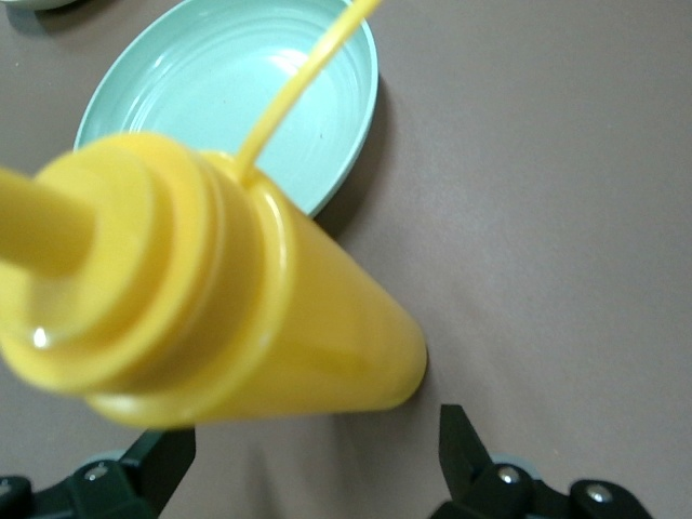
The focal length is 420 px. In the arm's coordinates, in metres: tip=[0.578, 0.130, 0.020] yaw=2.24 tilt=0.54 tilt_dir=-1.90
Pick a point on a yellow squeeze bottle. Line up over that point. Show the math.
Yellow squeeze bottle: pixel (171, 294)
Spot straight below the gripper: (342, 412)
Error right in the image ≈ 0.030 m (measured parallel to the ground, though from here the point appears left of the landing spot)
Error up in the image ≈ 0.015 m
Image right, in the arm's axes = (cos(yaw), sin(yaw)) = (cos(2.24), sin(2.24)) = (-0.620, 0.784)
Image up, in the arm's axes = (-sin(yaw), cos(yaw)) = (-0.784, -0.620)
Move = error right × image right + error up × image up = 0.030 × (-0.620, 0.784) + 0.015 × (-0.784, -0.620) = (-0.030, 0.014) m
New position = tip + move = (0.578, 0.130) + (-0.030, 0.014) = (0.548, 0.144) m
Length of the move = √((-0.030)² + 0.014²) = 0.033 m
Already lined up (within 0.02 m)? 0.033 ≥ 0.02, so no
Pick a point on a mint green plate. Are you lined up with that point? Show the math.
Mint green plate: pixel (196, 80)
Spot straight below the gripper: (342, 412)
Error right in the image ≈ -0.099 m
Error up in the image ≈ 0.210 m
Image right, in the arm's axes = (cos(yaw), sin(yaw)) = (cos(2.24), sin(2.24)) = (-0.620, 0.784)
Image up, in the arm's axes = (-sin(yaw), cos(yaw)) = (-0.784, -0.620)
Move = error right × image right + error up × image up = -0.099 × (-0.620, 0.784) + 0.210 × (-0.784, -0.620) = (-0.103, -0.208) m
New position = tip + move = (0.578, 0.130) + (-0.103, -0.208) = (0.475, -0.078) m
Length of the move = √((-0.103)² + (-0.208)²) = 0.232 m
Lined up (within 0.02 m)? 0.232 ≥ 0.02, so no
